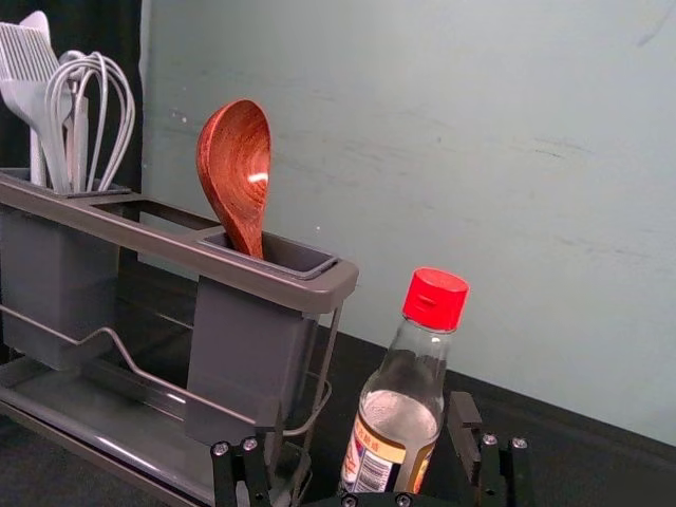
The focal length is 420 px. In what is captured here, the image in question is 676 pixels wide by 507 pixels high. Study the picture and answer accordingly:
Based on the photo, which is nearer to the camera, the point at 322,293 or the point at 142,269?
the point at 322,293

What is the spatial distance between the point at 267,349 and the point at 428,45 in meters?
0.637

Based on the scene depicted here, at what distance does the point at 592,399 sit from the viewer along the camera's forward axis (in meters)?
0.730

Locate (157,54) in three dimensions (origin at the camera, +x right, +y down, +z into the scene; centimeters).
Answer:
(-35.9, -40.1, 82.7)

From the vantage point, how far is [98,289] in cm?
27.1

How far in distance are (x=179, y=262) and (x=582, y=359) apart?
29.20 inches

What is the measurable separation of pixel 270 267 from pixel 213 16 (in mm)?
760

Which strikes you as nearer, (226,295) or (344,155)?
(226,295)

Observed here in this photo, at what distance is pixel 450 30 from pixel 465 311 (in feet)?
1.568

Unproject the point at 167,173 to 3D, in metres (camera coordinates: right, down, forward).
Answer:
(-0.362, -0.172, 0.884)

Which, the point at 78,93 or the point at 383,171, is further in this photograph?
the point at 383,171

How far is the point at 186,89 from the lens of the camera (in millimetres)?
826

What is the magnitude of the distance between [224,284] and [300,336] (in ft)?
0.153

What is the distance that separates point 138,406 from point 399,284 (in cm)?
55.6

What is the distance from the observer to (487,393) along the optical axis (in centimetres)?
44.0

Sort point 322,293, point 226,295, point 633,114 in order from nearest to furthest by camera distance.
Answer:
point 322,293, point 226,295, point 633,114

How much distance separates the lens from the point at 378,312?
2.670 feet

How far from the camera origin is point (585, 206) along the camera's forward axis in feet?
2.171

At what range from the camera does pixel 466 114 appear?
68.6cm

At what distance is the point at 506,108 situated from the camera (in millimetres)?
665

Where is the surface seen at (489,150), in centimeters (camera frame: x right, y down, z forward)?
(25.2, -17.2, 68.7)

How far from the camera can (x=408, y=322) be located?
214mm

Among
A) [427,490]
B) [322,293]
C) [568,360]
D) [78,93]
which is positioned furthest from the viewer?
[568,360]
